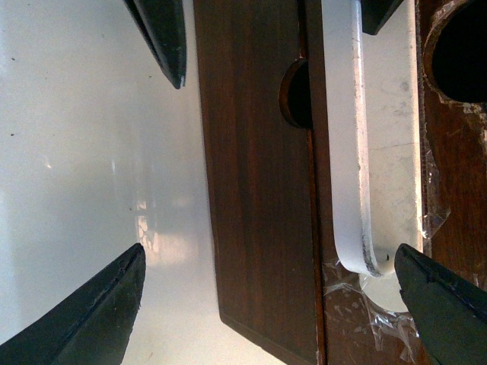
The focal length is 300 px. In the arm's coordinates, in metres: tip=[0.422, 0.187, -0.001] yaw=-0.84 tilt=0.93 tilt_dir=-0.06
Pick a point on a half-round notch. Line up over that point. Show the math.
Half-round notch: pixel (296, 95)
Where the gripper would land: (99, 226)
Gap right in the image ≈ 0.061 m
Gap up in the image ≈ 0.080 m
Image right, in the arm's axes = (cos(yaw), sin(yaw)) = (cos(-0.84), sin(-0.84)) = (0.667, -0.745)
Image up, in the arm's axes = (-sin(yaw), cos(yaw)) = (0.745, 0.667)
Move = gap right × image right + gap up × image up = 0.061 × (0.667, -0.745) + 0.080 × (0.745, 0.667) = (0.100, 0.008) m
Target = tip + move = (0.422, 0.187) + (0.100, 0.008) = (0.522, 0.195) m
Distance to move = √(0.100² + 0.008²) = 0.100 m
Lined up already (within 0.02 m)? 0.100 ≥ 0.02, so no
